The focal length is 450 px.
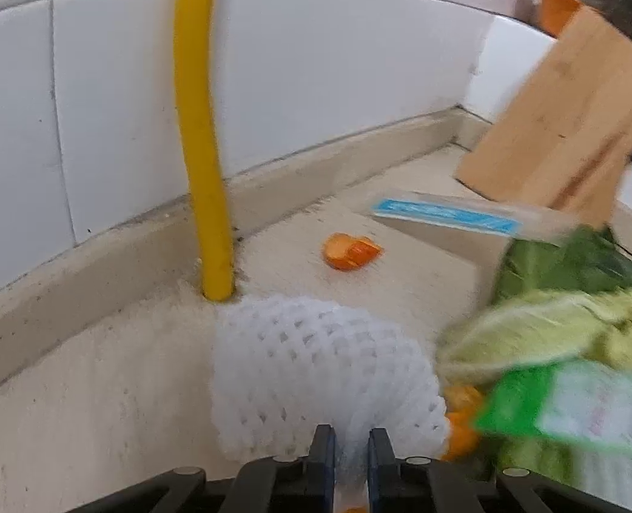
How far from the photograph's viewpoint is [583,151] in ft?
1.083

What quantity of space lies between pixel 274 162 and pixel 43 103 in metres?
0.171

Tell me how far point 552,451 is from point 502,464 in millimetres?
24

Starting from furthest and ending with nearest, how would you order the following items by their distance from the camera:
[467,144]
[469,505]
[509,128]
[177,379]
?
1. [467,144]
2. [509,128]
3. [177,379]
4. [469,505]

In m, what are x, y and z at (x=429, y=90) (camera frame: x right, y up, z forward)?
(0.109, 0.169, 0.419)

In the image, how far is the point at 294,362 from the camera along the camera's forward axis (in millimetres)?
136

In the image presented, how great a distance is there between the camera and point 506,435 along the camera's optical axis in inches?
6.34

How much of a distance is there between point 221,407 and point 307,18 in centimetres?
22.3

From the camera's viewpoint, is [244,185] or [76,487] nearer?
[76,487]

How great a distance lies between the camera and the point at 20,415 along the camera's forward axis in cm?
17.1

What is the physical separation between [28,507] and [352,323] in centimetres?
15.8

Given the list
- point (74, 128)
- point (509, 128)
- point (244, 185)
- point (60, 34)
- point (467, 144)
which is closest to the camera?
point (60, 34)

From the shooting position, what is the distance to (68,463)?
160 mm

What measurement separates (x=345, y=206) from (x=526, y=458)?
23.2cm

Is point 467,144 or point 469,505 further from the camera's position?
point 467,144

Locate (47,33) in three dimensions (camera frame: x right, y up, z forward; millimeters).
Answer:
(-104, 92, 137)

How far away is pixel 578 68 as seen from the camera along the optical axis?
0.303 meters

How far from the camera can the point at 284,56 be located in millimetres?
252

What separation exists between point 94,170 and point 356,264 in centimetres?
16.6

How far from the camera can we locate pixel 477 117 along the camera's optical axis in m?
0.483

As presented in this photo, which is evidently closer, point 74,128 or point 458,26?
point 74,128

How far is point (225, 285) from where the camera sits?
0.804 ft

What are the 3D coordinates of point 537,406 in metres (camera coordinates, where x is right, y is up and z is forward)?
(0.091, -0.059, 0.161)
